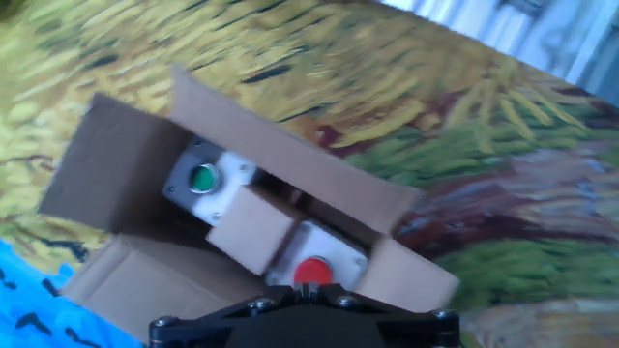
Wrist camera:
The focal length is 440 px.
the green button width: 2.7 centimetres.
the green button z distance from camera: 41.0 centimetres.
